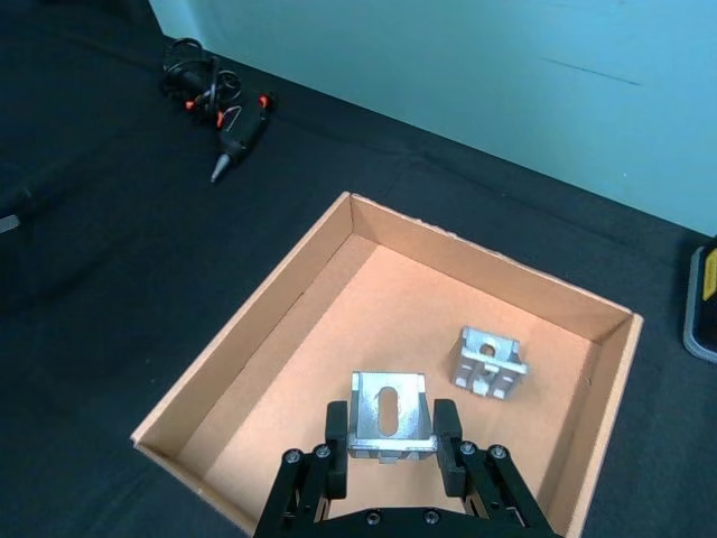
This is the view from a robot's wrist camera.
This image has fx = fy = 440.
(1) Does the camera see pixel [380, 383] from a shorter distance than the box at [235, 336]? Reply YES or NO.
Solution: YES.
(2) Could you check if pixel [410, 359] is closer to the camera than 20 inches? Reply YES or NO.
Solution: YES.
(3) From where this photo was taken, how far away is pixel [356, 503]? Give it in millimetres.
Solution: Roughly 232 millimetres from the viewpoint.
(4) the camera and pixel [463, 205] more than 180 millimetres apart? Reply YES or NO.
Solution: YES.
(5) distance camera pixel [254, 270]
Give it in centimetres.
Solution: 32.6 centimetres or so.
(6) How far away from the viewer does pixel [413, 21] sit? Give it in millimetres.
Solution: 635 millimetres.
